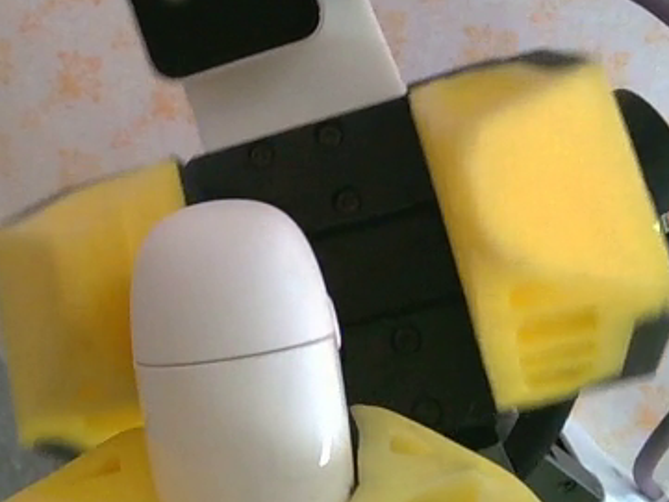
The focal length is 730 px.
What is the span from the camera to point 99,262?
88mm

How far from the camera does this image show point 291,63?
16.7 centimetres

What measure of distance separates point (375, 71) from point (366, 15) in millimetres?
13

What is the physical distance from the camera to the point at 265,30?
156 millimetres

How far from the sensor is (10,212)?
2.298 ft

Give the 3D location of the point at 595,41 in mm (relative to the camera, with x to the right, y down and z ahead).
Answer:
(220, -179, 635)

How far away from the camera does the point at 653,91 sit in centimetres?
64.3

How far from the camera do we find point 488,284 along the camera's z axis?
3.18 inches

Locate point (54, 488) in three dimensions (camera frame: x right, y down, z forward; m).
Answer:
(-0.028, 0.024, 0.073)

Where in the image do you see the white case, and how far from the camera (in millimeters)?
(230,360), 66 millimeters

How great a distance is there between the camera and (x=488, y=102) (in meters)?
0.092

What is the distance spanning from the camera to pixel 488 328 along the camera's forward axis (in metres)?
0.090

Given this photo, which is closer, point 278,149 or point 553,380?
point 553,380

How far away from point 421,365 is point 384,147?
0.148ft

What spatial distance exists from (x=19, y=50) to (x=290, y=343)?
0.690 metres

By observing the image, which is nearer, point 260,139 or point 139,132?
point 260,139

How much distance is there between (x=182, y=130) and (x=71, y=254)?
1.979ft

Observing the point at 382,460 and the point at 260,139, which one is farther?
the point at 260,139
